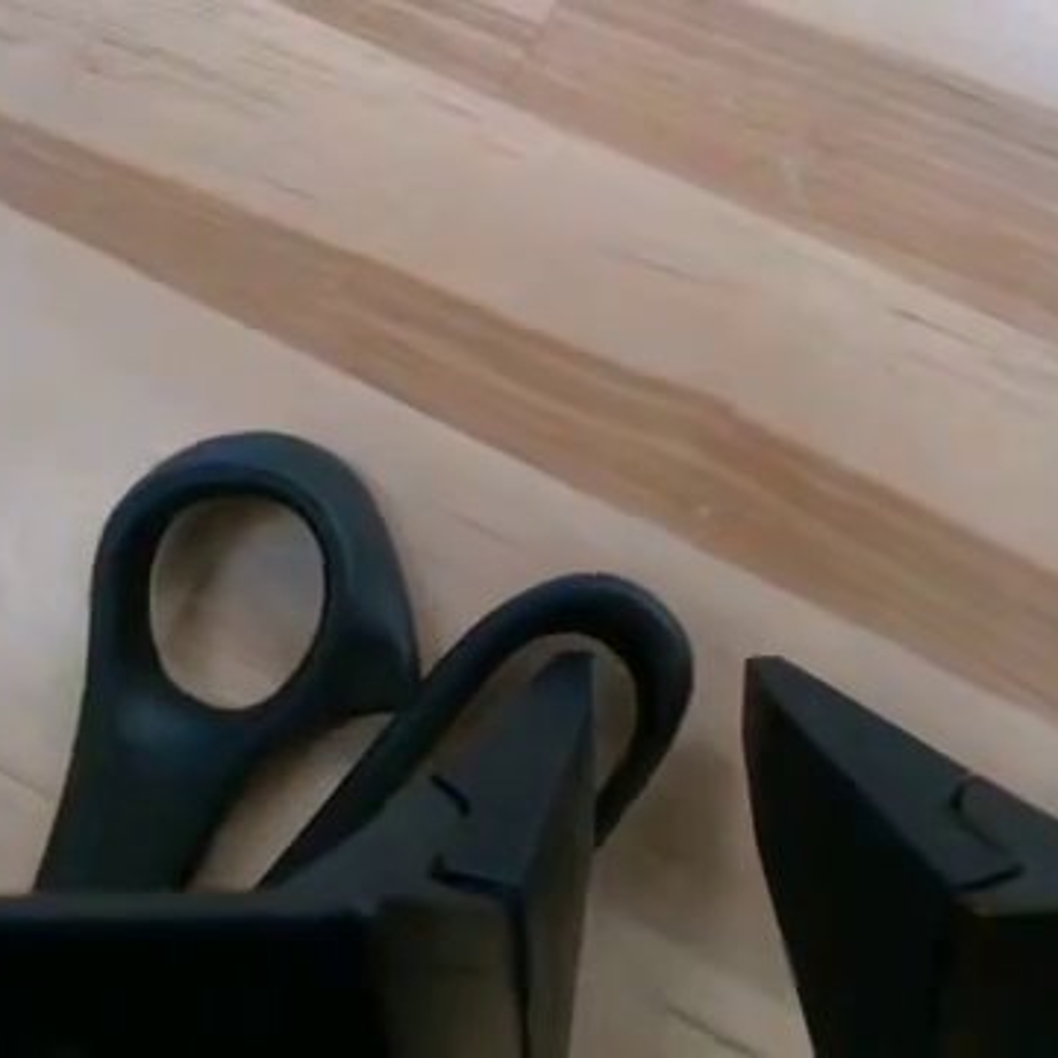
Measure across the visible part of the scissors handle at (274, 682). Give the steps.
True size ≈ 3.9 cm
Opposite edges: (90, 649), (397, 705)
Apparent size = √((397 − 90)² + (705 − 649)²) = 312 px
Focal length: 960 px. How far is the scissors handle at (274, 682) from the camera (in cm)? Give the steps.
Distance = focal length × true size / apparent size = 960 × 3.9 / 312 = 12.0 cm
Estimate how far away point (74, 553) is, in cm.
12.7
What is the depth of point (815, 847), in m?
0.082
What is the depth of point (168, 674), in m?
0.121
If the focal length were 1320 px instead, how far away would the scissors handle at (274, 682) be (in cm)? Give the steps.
Distance = focal length × true size / apparent size = 1320 × 3.9 / 312 = 16.5 cm
